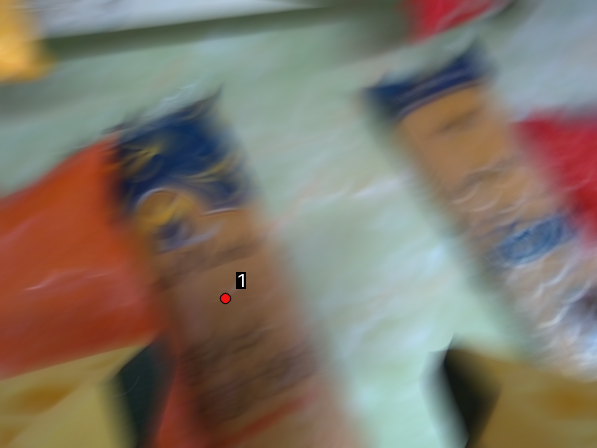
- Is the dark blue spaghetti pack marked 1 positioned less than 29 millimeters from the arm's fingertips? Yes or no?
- No
